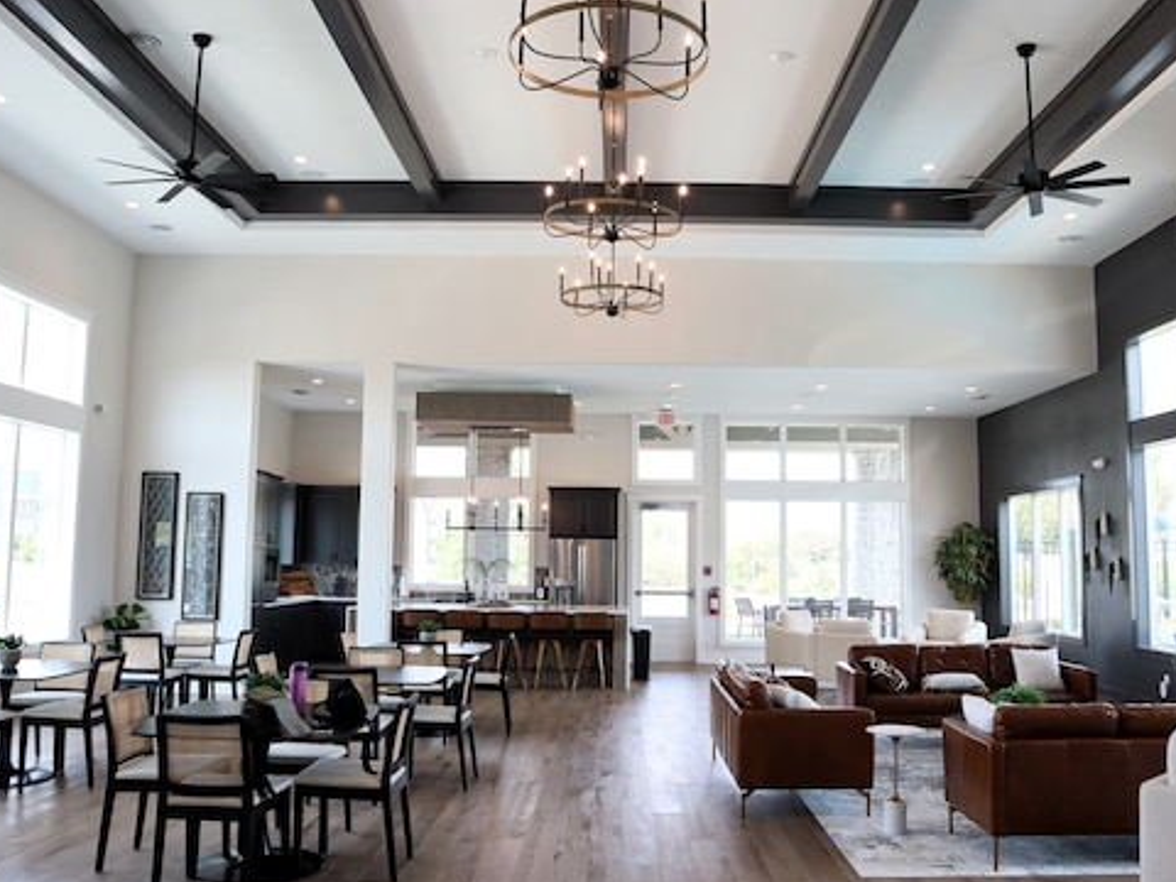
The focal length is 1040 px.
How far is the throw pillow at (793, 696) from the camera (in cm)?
650.8
